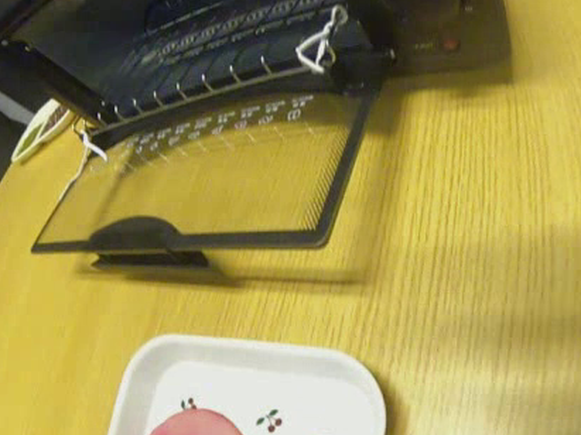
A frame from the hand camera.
the surface at <580, 249> camera distance: 15.8 centimeters.
nearer item, the surface at <511, 201> vs the surface at <419, 61>: The surface at <511, 201>.
the surface at <580, 249> / the surface at <511, 201> distance: 4.1 centimeters.
